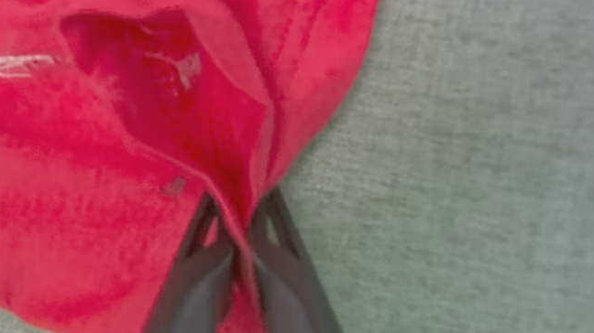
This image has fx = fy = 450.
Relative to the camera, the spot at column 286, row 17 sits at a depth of 10.3 cm.
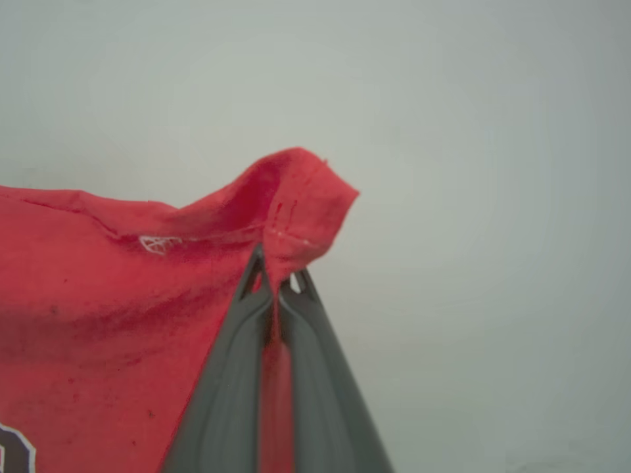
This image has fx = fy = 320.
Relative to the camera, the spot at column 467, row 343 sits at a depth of 36.8 cm.
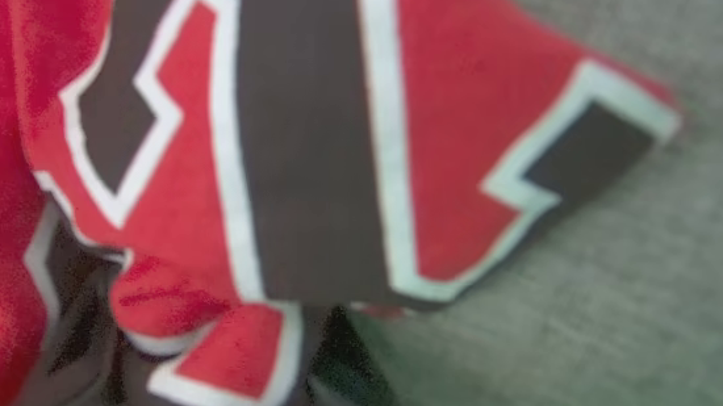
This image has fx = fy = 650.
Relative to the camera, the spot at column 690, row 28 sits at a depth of 7.8 cm.
